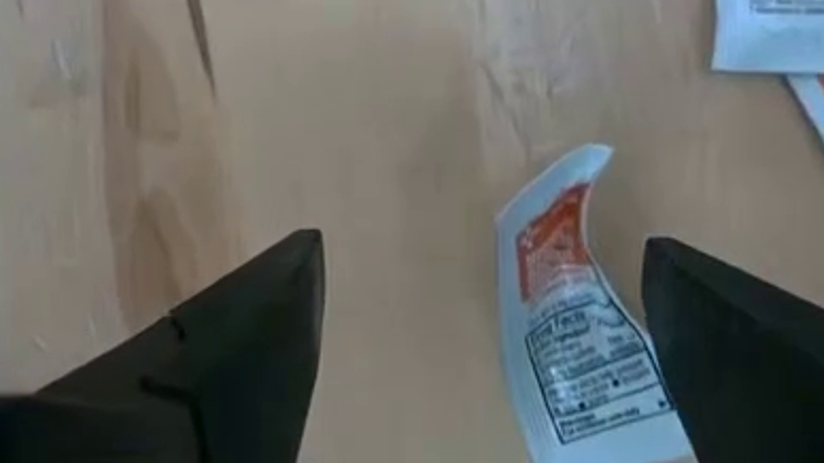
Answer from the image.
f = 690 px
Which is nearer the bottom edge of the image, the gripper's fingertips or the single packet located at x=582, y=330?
the single packet located at x=582, y=330
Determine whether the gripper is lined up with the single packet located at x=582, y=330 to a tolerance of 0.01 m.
nope
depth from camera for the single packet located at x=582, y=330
0.127 m
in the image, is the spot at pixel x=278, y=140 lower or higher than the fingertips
higher
